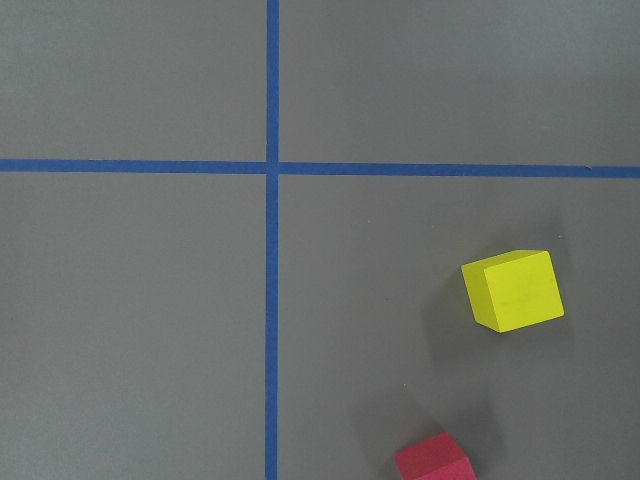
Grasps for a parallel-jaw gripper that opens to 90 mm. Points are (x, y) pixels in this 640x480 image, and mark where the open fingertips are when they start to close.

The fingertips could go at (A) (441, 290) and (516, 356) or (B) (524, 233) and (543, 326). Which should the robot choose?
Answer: B

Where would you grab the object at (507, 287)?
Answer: [[494, 244], [520, 329]]

